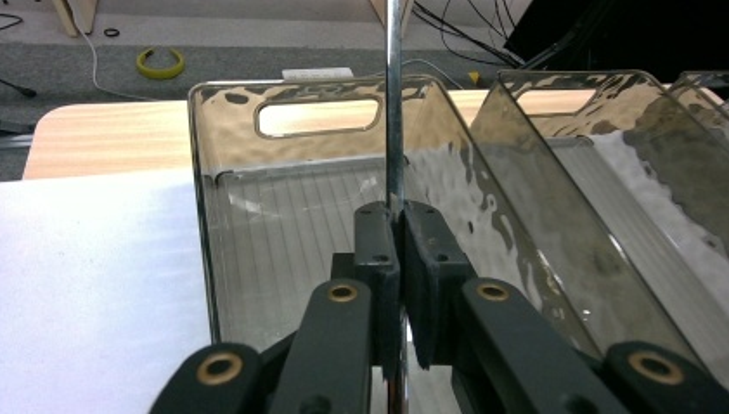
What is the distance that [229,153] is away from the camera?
0.835ft

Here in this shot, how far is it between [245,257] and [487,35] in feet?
5.951

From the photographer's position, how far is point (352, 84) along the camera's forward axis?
23.6 centimetres

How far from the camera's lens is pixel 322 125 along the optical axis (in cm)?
26.2

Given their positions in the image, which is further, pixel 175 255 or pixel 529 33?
pixel 529 33

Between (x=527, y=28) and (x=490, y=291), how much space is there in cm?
161.5

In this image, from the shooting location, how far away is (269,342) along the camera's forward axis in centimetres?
20.5

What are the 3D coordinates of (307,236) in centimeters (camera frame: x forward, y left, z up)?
(24.8, 3.8, -1.9)

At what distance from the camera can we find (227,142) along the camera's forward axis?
24.7 cm

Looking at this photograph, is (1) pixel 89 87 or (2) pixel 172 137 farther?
(1) pixel 89 87

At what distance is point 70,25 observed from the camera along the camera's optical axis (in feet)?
4.035

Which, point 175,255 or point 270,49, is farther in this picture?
point 270,49

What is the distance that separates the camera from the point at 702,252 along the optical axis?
28.8 centimetres

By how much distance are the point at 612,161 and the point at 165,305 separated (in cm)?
38.3

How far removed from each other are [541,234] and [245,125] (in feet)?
0.668

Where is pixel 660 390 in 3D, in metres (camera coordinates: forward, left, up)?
(0.051, -0.040, -0.025)

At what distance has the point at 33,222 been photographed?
0.219 m
